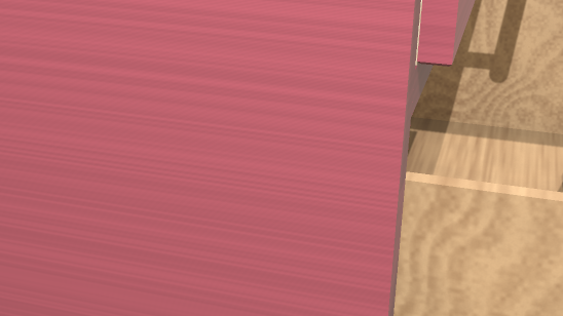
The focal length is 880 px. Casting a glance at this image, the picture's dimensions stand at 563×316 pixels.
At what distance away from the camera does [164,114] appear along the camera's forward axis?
12.44 inches

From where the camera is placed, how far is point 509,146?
651 mm

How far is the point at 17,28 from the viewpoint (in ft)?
1.048

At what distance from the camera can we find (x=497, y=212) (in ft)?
1.070

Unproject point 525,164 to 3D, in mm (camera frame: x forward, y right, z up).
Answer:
(620, 168, -4)

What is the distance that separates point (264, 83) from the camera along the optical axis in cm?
30.1

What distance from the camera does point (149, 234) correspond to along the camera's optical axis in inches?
13.27

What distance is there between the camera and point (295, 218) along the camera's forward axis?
31.7 cm

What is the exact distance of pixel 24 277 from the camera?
1.188ft

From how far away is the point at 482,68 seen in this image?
0.674m
